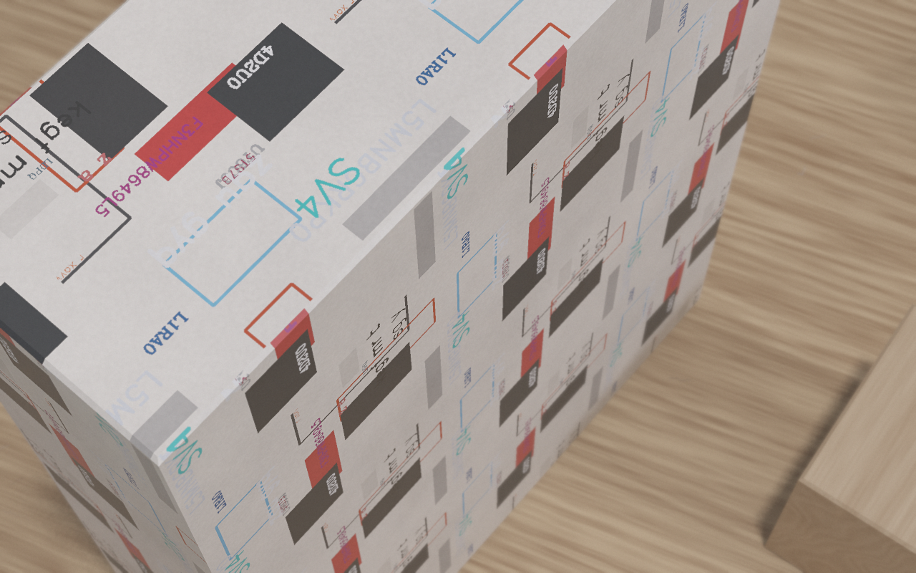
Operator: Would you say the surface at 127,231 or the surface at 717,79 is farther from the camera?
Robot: The surface at 717,79 sits farther back.
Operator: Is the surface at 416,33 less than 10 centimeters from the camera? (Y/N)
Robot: N
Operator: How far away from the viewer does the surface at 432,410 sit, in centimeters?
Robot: Roughly 34.0 centimeters.
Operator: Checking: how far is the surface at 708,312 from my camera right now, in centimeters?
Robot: 48.7 centimeters from the camera.
